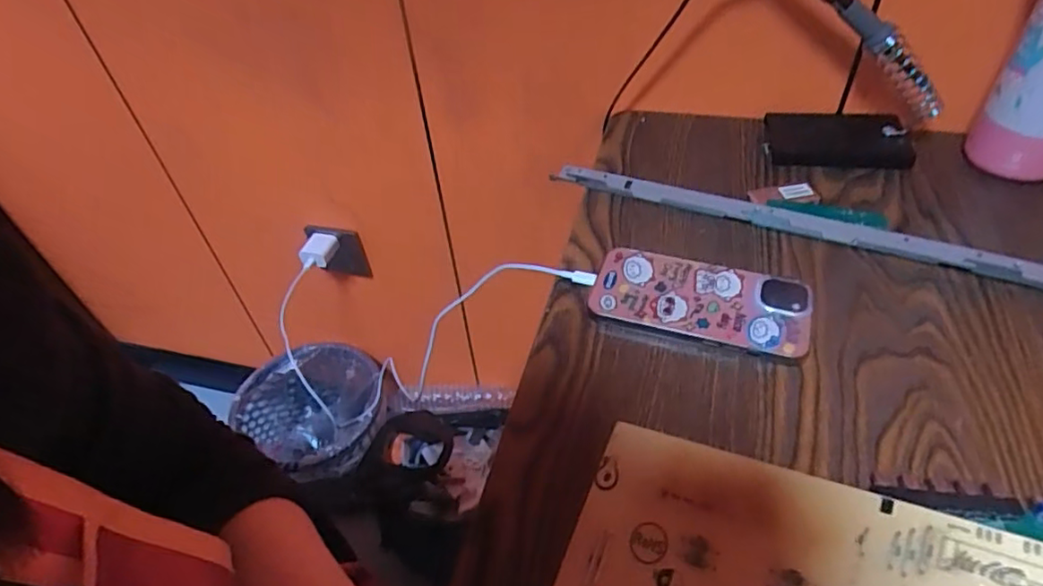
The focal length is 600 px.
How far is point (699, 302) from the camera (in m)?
0.409
